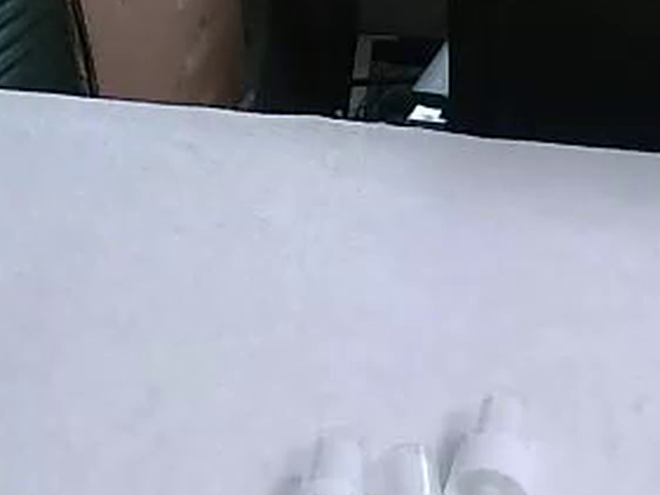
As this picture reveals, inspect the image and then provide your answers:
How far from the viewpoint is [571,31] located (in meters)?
0.730

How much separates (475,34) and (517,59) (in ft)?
0.121

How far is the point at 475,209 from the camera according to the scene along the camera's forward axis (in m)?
0.451

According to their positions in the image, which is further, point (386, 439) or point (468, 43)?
point (468, 43)

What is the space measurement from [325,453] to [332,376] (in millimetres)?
44

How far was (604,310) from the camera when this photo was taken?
390 mm

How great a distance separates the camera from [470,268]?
415 mm

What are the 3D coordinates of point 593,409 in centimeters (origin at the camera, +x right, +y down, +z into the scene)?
(8.8, 5.4, 34.5)

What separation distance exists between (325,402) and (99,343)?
88 mm

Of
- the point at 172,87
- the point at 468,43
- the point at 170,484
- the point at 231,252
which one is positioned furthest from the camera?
the point at 172,87

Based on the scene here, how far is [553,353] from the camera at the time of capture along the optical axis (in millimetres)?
371

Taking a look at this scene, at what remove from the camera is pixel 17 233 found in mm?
446

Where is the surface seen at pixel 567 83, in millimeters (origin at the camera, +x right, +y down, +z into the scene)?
(169, -117, 755)

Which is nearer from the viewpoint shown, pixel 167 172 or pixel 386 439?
pixel 386 439

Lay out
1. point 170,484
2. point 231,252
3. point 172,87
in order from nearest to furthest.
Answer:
1. point 170,484
2. point 231,252
3. point 172,87

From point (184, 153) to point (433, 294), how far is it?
0.509 feet

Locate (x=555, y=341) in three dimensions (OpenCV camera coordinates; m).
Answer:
(0.081, 0.034, 0.376)

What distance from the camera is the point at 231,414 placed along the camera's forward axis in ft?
1.139

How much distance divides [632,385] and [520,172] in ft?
0.485

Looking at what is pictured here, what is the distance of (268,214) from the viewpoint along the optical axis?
1.481 ft

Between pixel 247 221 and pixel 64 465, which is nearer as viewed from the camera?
pixel 64 465

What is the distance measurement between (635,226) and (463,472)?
176 mm

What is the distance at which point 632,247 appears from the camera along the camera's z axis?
1.380 ft
